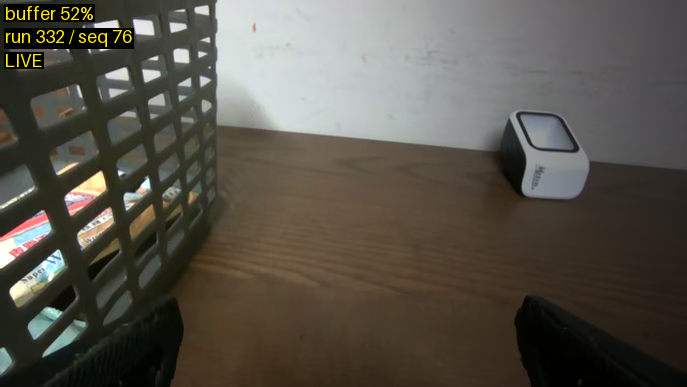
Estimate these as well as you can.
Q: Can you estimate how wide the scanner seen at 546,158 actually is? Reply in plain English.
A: 122 millimetres
